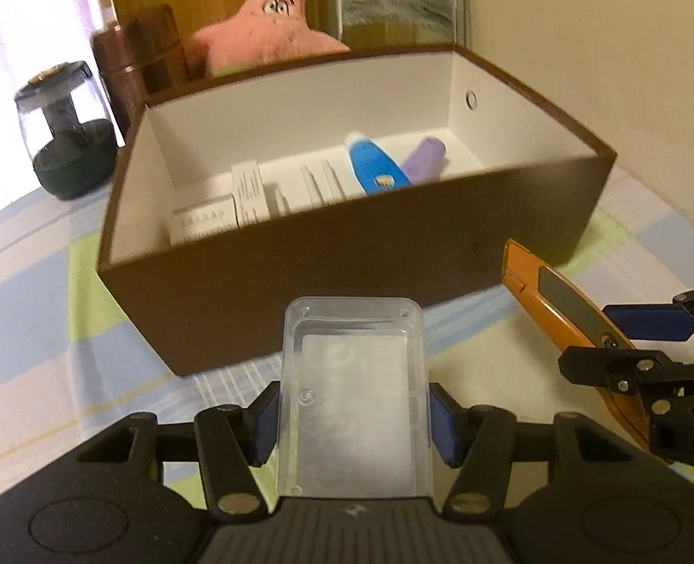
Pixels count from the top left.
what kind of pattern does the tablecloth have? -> pastel plaid checks
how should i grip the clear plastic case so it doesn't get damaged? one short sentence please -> hold it by its sides with a light, even squeeze so it doesn't crack.
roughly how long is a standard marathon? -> about 42 kilometers
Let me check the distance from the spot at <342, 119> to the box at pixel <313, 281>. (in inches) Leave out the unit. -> 10.2
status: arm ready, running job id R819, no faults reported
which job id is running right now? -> job R819
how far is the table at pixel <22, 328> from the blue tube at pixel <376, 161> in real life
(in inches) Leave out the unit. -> 15.3
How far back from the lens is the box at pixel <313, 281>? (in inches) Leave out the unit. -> 8.9
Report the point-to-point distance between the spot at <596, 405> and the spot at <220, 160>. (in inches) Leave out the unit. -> 16.5
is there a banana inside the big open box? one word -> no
